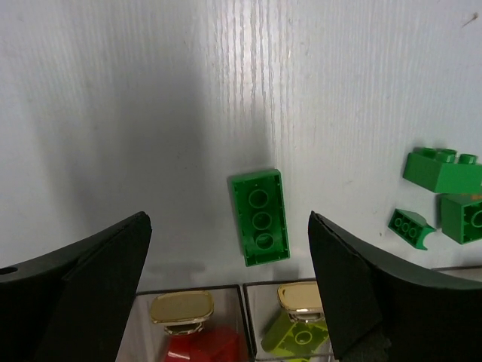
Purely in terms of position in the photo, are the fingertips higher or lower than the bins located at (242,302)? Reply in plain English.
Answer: The fingertips are higher in the photo.
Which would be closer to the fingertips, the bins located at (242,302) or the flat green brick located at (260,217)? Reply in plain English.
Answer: Relative to the fingertips, the closer of the bins located at (242,302) and the flat green brick located at (260,217) is the flat green brick.
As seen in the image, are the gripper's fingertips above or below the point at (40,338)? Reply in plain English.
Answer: In the image, the gripper's fingertips are above the point at (40,338).
